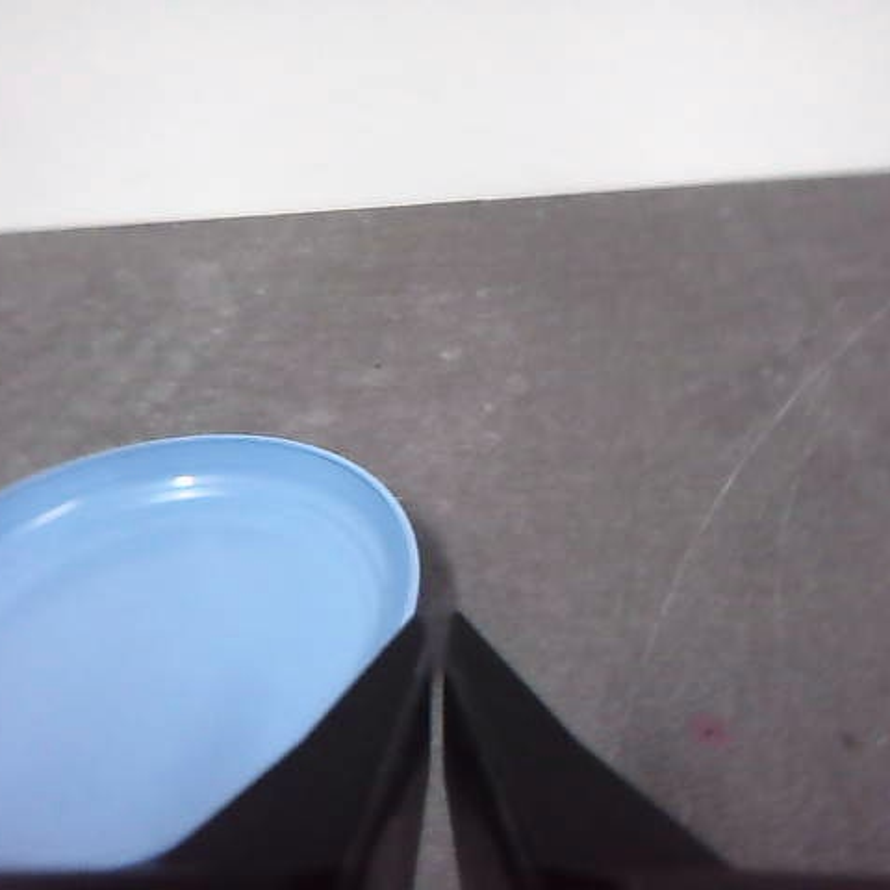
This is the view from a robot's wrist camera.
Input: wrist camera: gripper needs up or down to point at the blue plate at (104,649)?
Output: Down.
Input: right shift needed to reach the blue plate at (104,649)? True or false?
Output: False.
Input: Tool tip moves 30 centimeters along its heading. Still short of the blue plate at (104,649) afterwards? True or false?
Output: False.
